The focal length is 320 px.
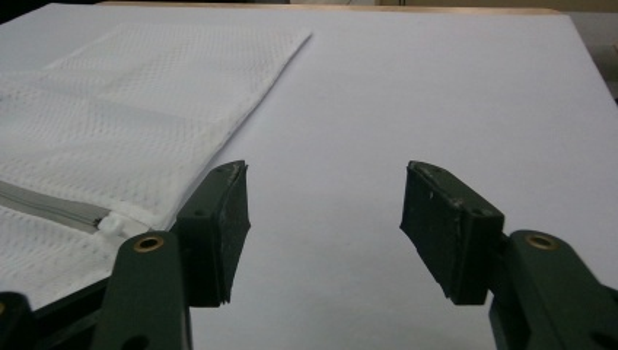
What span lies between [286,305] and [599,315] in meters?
0.115

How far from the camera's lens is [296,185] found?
7.73 inches

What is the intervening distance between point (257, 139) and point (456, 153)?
0.137 meters

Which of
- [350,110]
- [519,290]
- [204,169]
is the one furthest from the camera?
[350,110]

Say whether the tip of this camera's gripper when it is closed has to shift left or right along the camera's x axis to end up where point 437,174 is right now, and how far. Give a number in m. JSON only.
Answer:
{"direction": "right", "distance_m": 0.029}

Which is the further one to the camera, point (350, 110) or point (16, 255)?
point (350, 110)

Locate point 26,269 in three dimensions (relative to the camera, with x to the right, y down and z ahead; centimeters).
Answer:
(-15.4, 5.2, 17.2)

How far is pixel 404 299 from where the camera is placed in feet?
0.457

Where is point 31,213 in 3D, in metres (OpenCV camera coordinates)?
(-0.175, 0.025, 0.199)

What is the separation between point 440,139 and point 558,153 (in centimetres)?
6.8

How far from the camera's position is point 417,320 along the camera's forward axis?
133 millimetres

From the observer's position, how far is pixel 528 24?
12.67 inches

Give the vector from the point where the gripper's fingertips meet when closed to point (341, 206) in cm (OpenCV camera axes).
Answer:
(1.0, 1.2, 6.9)

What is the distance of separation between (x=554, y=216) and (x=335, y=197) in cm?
11.3

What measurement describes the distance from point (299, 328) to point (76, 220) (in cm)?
15.1

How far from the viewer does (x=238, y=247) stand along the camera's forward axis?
0.088 m

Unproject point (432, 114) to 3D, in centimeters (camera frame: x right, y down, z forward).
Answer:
(9.1, -4.4, 23.4)

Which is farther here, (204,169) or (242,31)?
(242,31)

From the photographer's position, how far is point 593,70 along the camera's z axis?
25.4cm

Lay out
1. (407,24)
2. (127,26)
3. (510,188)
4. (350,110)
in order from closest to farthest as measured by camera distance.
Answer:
(510,188), (350,110), (407,24), (127,26)

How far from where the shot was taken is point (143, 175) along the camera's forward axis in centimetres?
21.5

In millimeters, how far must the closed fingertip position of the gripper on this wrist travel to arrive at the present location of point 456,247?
47

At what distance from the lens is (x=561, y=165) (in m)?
0.186

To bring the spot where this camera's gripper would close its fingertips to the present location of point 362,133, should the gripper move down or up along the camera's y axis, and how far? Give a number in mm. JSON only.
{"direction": "up", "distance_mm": 36}

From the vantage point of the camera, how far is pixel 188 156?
22.6 cm

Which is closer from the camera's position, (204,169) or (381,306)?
(381,306)

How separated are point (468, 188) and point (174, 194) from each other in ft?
0.564
